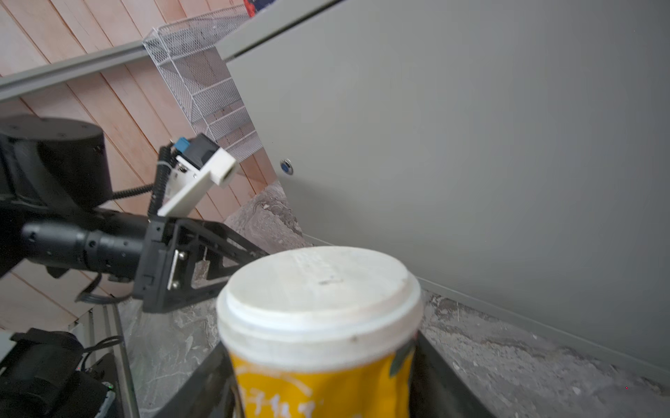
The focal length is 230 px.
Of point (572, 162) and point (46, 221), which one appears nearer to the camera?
point (572, 162)

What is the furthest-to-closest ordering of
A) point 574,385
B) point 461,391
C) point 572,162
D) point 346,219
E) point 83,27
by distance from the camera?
point 83,27, point 346,219, point 574,385, point 572,162, point 461,391

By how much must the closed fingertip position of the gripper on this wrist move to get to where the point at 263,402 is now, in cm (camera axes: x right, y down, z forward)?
(-1.2, -0.4, -3.6)

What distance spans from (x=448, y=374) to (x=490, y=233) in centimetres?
19.7

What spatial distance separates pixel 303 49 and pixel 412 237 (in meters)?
0.230

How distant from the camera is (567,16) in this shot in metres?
0.121

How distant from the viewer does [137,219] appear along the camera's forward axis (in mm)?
222

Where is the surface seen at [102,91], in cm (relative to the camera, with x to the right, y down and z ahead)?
(-48.2, -23.7, 52.1)

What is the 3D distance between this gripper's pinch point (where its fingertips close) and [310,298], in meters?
0.040

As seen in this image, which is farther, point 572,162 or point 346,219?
point 346,219

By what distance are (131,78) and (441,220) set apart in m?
0.709

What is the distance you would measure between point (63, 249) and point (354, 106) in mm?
284

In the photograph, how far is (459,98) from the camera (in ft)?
0.564

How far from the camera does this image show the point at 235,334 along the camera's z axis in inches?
2.41

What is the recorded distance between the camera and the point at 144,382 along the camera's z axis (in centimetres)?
36.6

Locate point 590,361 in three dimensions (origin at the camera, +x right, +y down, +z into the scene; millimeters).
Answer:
(260, 139, 223)

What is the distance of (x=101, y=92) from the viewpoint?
0.521 m

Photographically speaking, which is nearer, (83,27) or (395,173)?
(395,173)

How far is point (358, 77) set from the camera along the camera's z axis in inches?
8.39

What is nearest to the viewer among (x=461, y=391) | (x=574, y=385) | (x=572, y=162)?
(x=461, y=391)

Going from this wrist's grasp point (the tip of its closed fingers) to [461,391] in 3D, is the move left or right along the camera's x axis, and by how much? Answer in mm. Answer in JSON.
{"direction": "right", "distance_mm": 39}

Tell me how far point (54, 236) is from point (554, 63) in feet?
1.226

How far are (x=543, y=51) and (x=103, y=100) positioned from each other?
0.740m

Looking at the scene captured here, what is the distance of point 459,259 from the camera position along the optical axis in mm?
261

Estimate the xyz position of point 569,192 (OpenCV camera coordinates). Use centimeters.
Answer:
(17.5, -0.8, 16.2)

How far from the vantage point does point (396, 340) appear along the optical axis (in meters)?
0.061

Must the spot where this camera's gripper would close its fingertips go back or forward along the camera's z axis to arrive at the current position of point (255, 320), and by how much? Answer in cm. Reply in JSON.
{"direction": "back", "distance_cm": 3.5}
